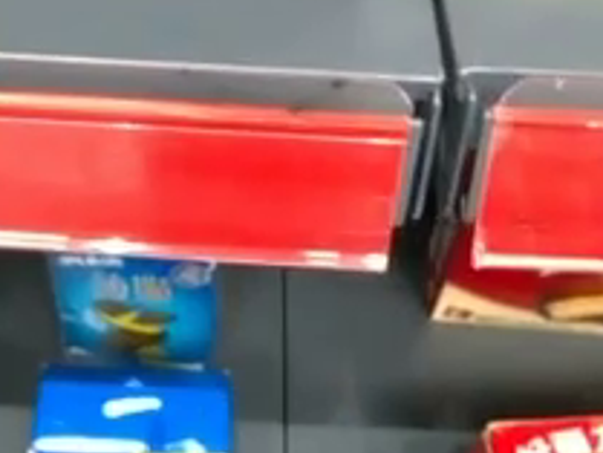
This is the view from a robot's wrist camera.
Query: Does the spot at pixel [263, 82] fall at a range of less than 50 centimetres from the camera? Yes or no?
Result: yes
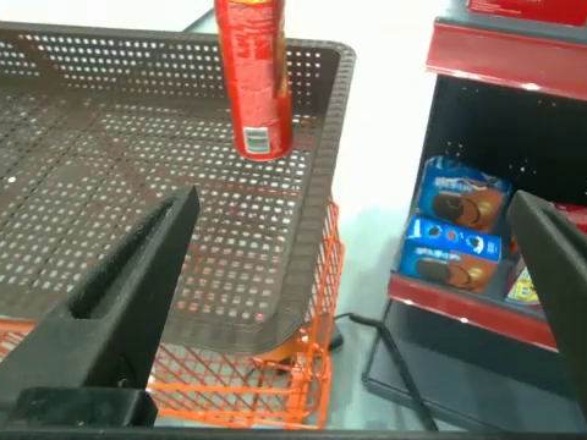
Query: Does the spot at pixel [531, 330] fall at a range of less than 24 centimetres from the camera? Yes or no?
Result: no
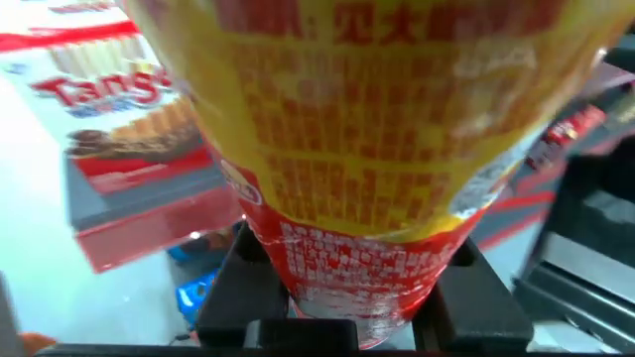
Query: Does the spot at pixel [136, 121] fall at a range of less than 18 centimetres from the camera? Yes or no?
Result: no
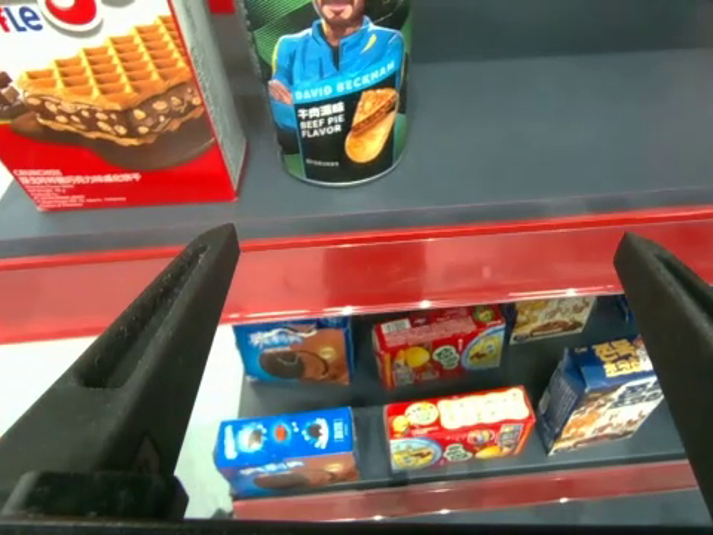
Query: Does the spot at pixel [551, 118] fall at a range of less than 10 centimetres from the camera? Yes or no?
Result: no
